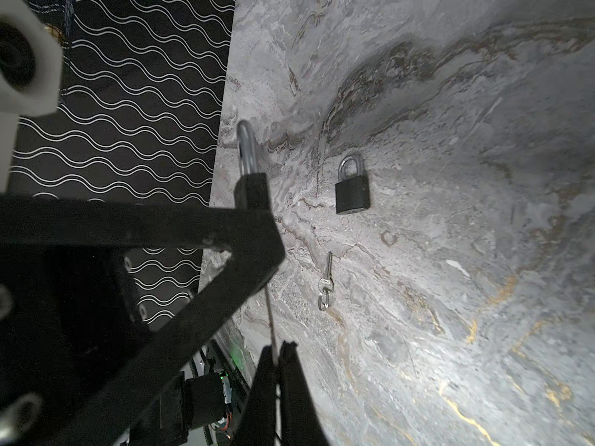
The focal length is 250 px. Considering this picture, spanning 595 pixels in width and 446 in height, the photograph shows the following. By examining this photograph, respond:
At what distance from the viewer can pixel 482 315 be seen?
0.516 feet

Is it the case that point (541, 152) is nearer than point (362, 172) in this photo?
Yes

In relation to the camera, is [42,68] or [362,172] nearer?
[42,68]

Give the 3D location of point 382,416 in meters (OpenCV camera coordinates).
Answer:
(0.065, 0.140, 0.202)

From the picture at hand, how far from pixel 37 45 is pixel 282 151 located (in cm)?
27.2

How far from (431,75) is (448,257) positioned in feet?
0.41

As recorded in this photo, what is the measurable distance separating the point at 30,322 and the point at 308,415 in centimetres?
6.7

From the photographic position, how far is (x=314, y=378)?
26.2 centimetres

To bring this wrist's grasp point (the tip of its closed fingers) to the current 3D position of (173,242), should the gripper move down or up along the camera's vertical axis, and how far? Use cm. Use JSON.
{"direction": "up", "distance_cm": 4.4}

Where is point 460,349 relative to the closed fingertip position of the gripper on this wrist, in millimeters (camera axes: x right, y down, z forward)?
(109, 25, 70)

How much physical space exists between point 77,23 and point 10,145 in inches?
22.79

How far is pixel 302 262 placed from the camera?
290 millimetres

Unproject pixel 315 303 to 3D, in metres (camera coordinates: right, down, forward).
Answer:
(0.018, 0.079, 0.269)

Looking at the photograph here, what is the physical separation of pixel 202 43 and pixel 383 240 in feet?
2.07

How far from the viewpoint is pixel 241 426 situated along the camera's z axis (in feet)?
0.20

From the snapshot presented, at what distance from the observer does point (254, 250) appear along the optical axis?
0.07 metres

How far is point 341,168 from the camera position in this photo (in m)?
0.24

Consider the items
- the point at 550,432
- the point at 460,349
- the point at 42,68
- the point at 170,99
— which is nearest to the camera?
the point at 42,68

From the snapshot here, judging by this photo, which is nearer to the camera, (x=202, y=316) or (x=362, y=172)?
(x=202, y=316)

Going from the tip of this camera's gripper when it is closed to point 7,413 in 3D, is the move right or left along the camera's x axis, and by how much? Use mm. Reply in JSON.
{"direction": "left", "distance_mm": 44}

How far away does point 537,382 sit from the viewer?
0.454 ft

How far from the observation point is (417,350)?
0.18 meters

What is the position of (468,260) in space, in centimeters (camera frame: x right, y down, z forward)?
(10.6, 2.2, 16.5)

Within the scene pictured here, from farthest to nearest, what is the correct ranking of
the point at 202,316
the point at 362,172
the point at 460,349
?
the point at 362,172, the point at 460,349, the point at 202,316

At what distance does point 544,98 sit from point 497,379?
146 millimetres

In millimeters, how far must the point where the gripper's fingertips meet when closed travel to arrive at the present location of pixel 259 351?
286

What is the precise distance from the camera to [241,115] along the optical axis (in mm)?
465
